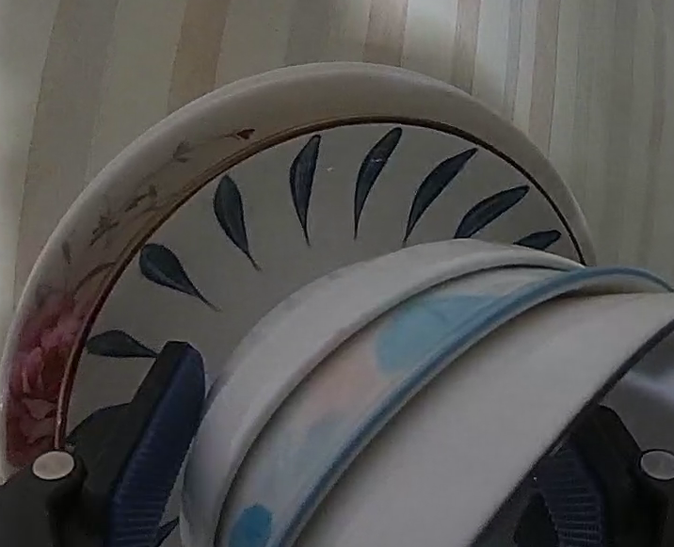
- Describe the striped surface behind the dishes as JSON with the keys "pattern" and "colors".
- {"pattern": "stripes", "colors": ["cream", "beige", "light brown"]}
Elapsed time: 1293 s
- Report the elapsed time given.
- 1293 s
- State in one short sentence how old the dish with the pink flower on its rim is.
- I can't tell its age from the photo.
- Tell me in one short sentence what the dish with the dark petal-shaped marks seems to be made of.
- It seems to be made of glazed ceramic.
- If I'm looking through this camera, how far away is the surface at [112, 361] in mm? No need to be exact.
- I'd estimate 123 mm.
